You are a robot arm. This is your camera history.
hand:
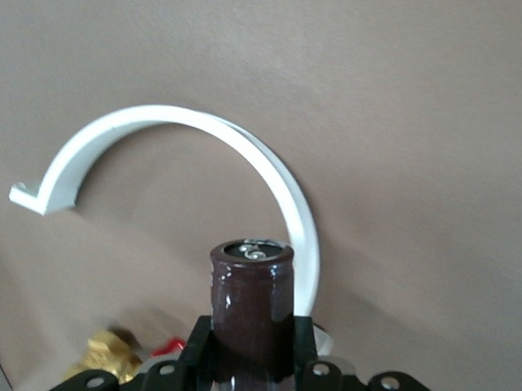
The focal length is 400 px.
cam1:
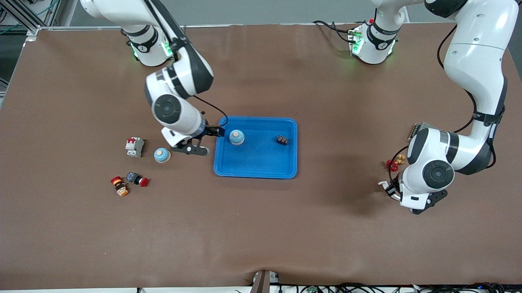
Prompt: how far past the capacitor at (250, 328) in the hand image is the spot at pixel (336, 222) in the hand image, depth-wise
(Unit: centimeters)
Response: roughly 7.2 cm

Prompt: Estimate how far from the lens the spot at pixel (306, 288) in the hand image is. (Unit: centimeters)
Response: roughly 19.7 cm

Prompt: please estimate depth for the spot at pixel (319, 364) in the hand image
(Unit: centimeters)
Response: roughly 11.9 cm

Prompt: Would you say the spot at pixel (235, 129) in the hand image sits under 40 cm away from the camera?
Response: yes

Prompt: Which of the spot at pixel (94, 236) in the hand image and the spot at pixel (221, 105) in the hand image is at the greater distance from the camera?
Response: the spot at pixel (94, 236) in the hand image

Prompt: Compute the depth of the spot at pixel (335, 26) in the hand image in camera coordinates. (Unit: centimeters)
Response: roughly 19.3 cm

